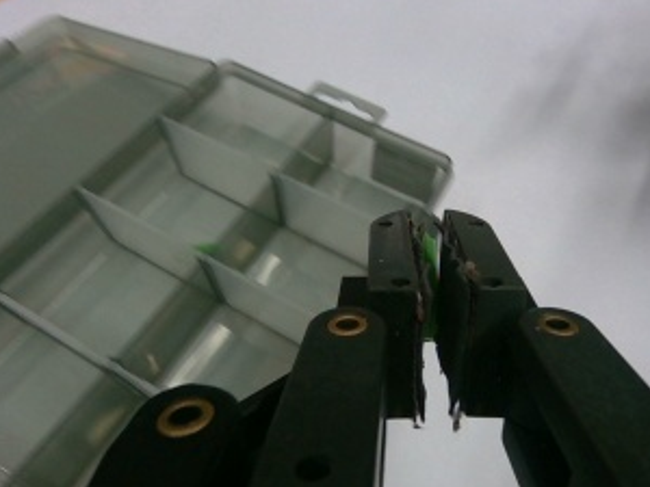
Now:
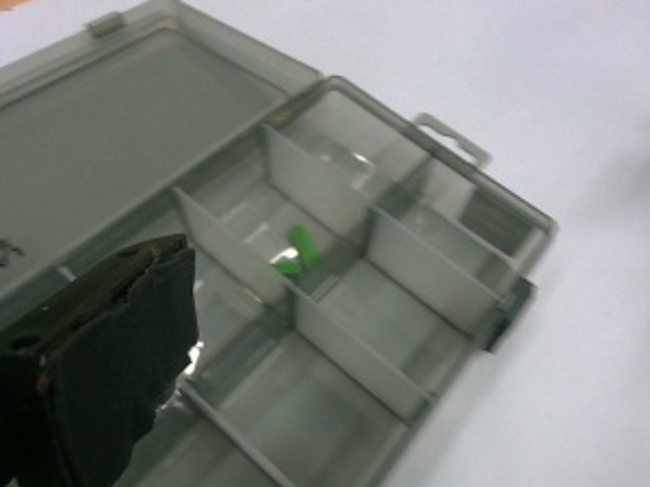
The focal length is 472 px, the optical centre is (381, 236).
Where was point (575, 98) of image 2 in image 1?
[472, 47]
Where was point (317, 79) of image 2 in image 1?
[210, 68]
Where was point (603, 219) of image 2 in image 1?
[511, 153]
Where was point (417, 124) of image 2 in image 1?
[312, 93]
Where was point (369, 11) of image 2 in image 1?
[263, 0]
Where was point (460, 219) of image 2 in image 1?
[372, 176]
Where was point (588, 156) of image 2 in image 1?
[490, 98]
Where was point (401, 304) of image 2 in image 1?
[326, 262]
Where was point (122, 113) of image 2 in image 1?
[27, 135]
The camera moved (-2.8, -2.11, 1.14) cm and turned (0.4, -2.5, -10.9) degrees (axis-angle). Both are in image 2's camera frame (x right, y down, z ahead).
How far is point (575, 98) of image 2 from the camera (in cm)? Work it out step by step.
In image 1: (472, 47)
Lens distortion: small
Without the rotation = (472, 47) rotated by (-0.4, 2.5, 10.9) degrees = (527, 71)
Disparity in x = 527 − 575 = -48 px
Pixels from centre = 527 − 381 = 146 px
Depth = (focal length × move right − pixels from centre × move ahead) / disparity = (472 × (-2.8) − 146 × 1.14) / (-48) = (-1321.6 − 166.44) / (-48) = -1488.04 / (-48) = 31.0 cm
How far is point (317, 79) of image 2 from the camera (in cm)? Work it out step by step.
In image 1: (210, 68)
Lens distortion: small
Without the rotation = (210, 68) rotated by (-0.4, 2.5, 10.9) degrees = (267, 47)
Disparity in x = 267 − 317 = -50 px
Pixels from centre = 267 − 381 = -114 px
Depth = (focal length × move right − pixels from centre × move ahead) / disparity = (472 × (-2.8) − (-114) × 1.14) / (-50) = (-1321.6 − (-129.96)) / (-50) = -1191.64 / (-50) = 23.8 cm
